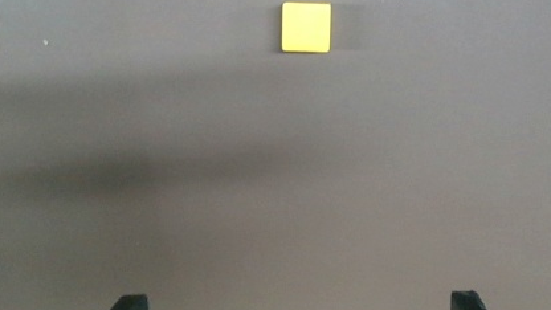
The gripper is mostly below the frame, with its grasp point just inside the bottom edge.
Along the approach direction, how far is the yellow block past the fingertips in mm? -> Looks like 386mm.
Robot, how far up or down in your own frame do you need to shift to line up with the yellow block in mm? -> Estimate: 114mm up.
